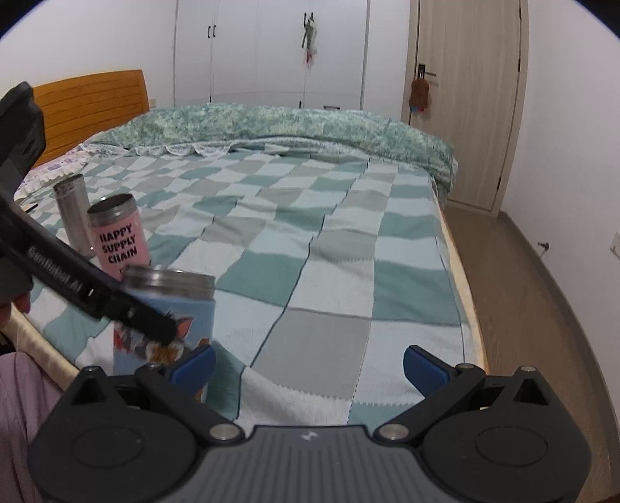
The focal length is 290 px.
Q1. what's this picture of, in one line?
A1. A robot gripper's view of a bedroom, with a few cups sitting on a bed.

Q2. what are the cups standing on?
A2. The checkered bed cover

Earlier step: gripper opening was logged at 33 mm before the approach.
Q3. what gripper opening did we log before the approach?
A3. 33 mm

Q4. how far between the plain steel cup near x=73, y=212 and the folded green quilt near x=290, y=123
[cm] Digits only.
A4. 86.2

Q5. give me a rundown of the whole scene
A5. It's a bedroom with a large bed under a green, grey and white checkered cover, with a bunched green quilt at the far side. Three cups stand in a row at the left, with black gripper parts in the foreground. White cabinets and a light wooden door are in the background.

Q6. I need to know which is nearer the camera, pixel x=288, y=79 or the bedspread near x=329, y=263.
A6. bedspread near x=329, y=263

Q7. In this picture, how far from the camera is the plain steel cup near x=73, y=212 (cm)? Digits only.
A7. 35.2

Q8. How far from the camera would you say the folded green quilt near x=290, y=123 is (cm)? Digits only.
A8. 99.0

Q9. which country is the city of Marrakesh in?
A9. Marrakesh is in Morocco.

